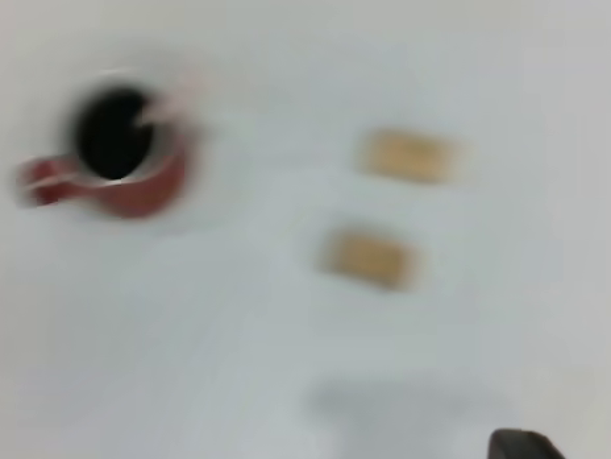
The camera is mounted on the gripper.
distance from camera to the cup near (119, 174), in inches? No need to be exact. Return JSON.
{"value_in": 22}
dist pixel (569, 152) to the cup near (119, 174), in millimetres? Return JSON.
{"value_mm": 328}
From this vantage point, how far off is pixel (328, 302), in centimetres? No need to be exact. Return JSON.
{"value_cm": 58}
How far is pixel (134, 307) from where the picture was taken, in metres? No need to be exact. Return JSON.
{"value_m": 0.58}
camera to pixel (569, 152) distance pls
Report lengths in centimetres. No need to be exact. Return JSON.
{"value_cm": 61}
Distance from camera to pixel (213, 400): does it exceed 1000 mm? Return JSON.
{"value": false}
